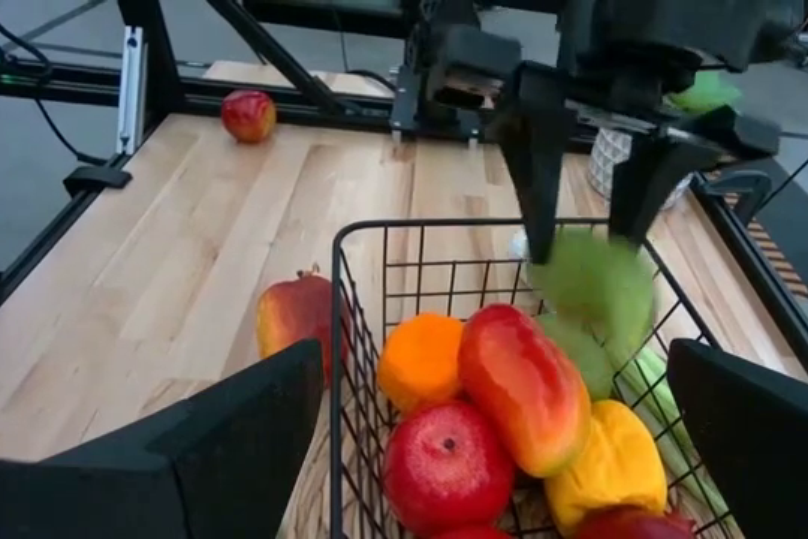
Which way must the green pear-like fruit at (x=591, y=282) move, left or right in the image, to line up with the gripper? Return JSON.

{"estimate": "left"}

Which side of the red fruit at (x=449, y=464) are the gripper jaws on in the image, right or left? Return JSON.

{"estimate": "right"}

To get to the green pear-like fruit at (x=591, y=282), does the red fruit at (x=449, y=464) need to travel up or down in the frame? Return JSON.

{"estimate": "up"}

